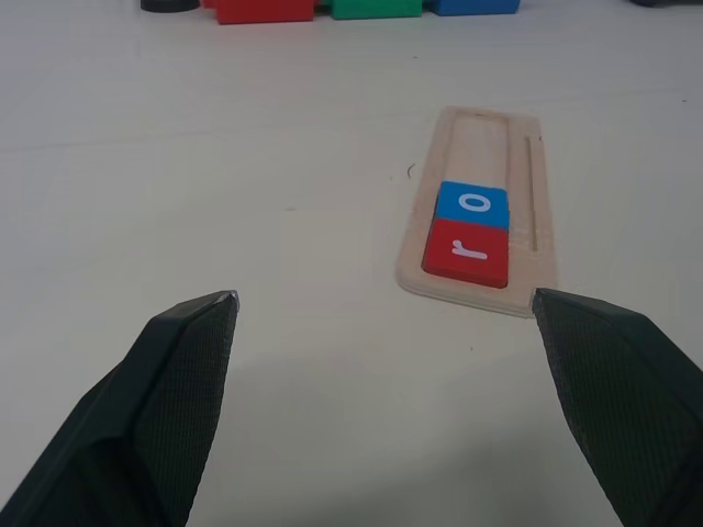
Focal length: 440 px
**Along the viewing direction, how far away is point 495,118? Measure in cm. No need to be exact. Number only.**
27

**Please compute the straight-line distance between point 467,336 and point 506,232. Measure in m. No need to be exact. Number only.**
0.06

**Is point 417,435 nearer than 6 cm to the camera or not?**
No

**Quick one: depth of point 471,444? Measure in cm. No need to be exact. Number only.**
11

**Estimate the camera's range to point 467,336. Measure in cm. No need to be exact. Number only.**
15

